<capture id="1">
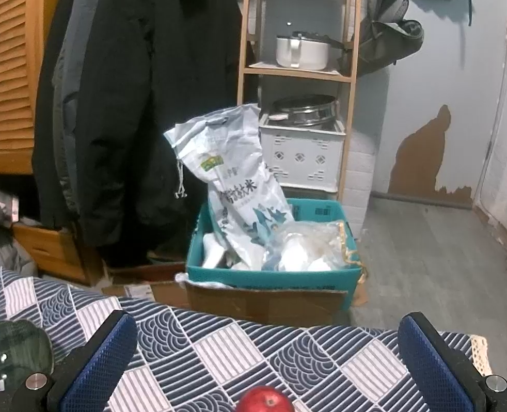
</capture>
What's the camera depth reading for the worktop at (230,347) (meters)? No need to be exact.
0.42 meters

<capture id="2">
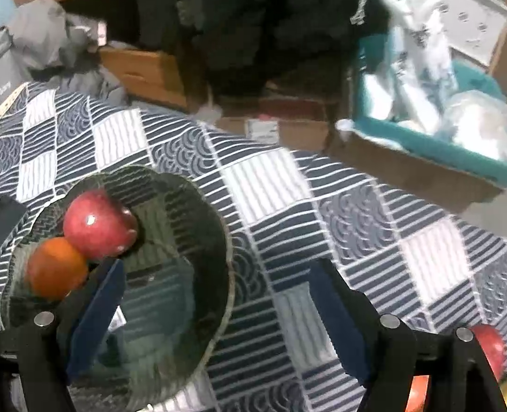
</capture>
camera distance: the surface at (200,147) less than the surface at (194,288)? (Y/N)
N

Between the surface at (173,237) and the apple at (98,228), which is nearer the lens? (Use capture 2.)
the apple at (98,228)

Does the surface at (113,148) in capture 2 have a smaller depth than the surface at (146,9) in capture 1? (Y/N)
Y

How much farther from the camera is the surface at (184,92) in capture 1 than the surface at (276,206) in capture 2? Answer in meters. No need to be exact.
0.40 meters

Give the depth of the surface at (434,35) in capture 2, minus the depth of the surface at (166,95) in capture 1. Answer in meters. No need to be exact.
-0.26 meters

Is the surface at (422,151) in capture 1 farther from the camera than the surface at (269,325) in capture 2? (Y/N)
Y

